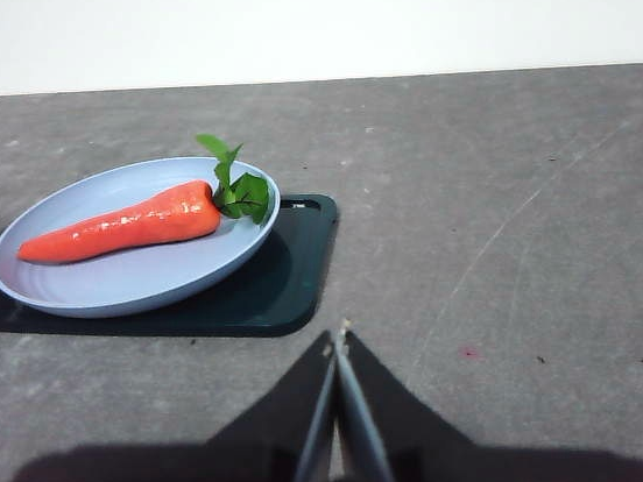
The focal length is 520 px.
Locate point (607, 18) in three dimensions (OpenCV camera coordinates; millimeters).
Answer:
(361, -282, 657)

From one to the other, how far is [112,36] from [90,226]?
507 millimetres

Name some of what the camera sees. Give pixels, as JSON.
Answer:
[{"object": "plate", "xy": [107, 292]}]

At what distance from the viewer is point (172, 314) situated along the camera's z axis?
332mm

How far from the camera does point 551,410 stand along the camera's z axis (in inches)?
9.91

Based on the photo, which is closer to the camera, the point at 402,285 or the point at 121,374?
the point at 121,374

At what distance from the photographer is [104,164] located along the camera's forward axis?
57.0 cm

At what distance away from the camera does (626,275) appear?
1.074 ft

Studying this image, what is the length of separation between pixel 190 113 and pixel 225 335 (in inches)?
17.42

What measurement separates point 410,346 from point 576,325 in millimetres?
95

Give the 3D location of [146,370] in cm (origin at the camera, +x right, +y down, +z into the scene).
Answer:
(-10.0, 7.5, 30.5)

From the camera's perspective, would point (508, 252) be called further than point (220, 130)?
No

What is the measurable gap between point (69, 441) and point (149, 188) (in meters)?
0.241

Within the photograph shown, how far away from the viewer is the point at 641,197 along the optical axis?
40.1cm

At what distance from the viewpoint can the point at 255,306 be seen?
1.080 feet

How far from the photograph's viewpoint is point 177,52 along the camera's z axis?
0.770 m

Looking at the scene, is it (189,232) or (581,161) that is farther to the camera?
(581,161)

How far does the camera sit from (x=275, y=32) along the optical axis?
73.2 centimetres
